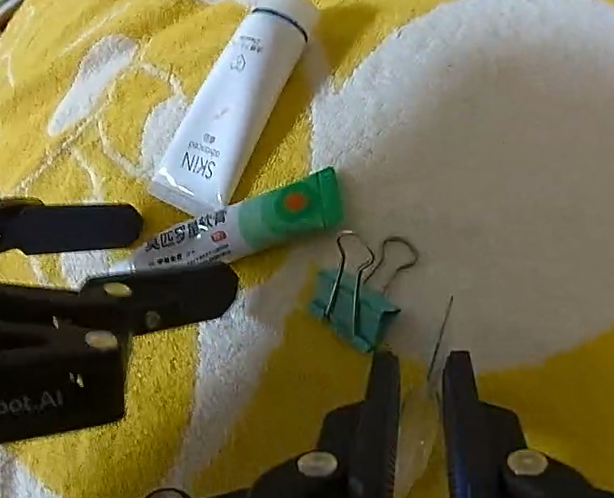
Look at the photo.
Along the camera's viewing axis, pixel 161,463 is 16 cm out.
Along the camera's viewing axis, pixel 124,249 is 21 cm out.
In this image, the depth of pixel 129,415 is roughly 18 cm.
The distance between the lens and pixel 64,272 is 22 cm.
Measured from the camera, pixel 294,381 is 15 cm away.
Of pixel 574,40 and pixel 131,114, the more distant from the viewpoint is pixel 131,114.
